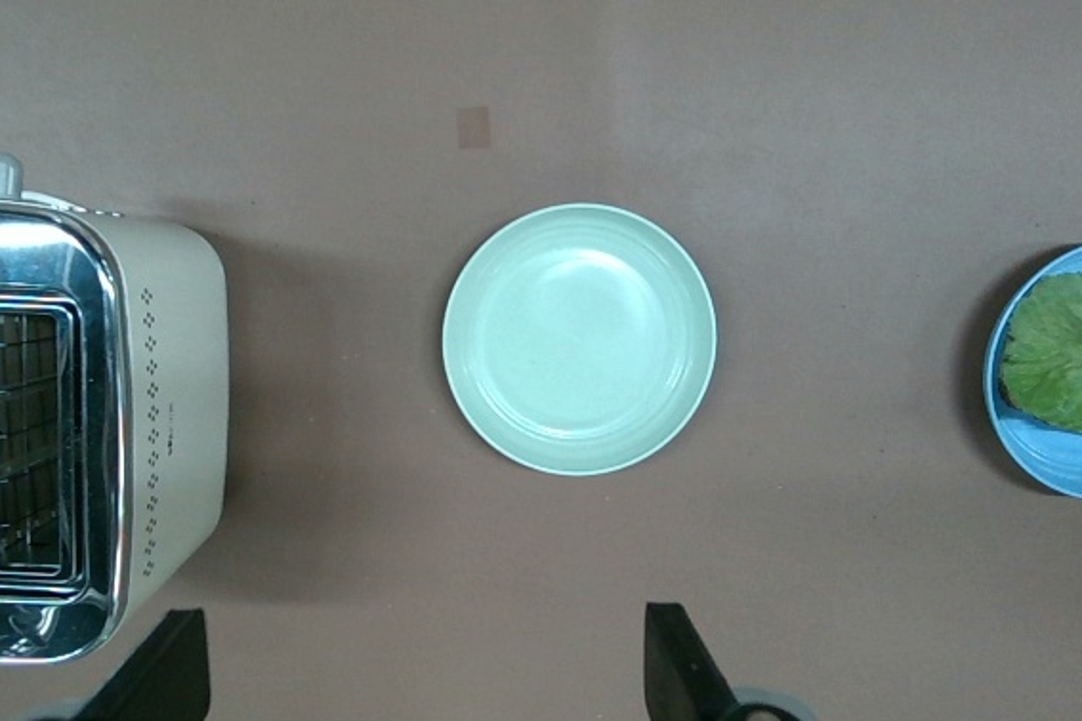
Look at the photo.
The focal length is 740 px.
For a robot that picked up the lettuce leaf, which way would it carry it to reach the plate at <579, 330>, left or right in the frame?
Left.
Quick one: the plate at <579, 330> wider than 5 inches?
Yes.
